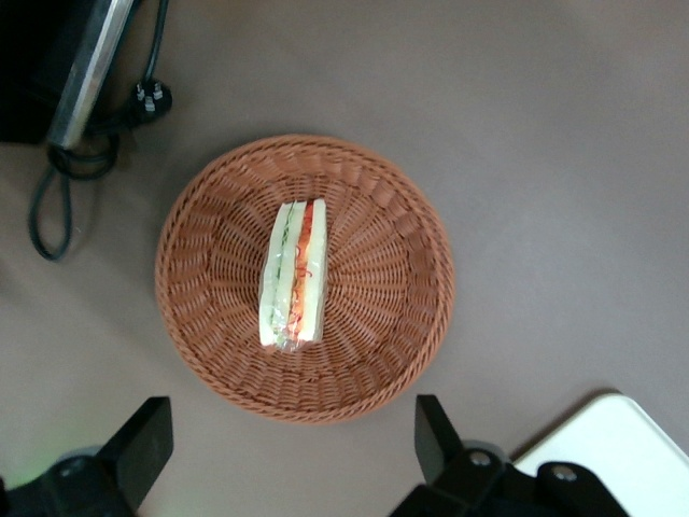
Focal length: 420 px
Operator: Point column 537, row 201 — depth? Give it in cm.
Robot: It's roughly 43.9 centimeters from the lens.
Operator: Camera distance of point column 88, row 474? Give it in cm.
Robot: Depth: 10.1 centimeters.
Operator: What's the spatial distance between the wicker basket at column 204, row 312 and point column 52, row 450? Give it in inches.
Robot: About 11.3 inches.
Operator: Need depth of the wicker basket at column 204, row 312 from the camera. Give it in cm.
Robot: Depth: 45.5 centimeters.
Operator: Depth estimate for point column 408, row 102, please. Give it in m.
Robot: 0.422 meters, roughly.
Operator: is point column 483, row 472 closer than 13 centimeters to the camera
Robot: Yes.
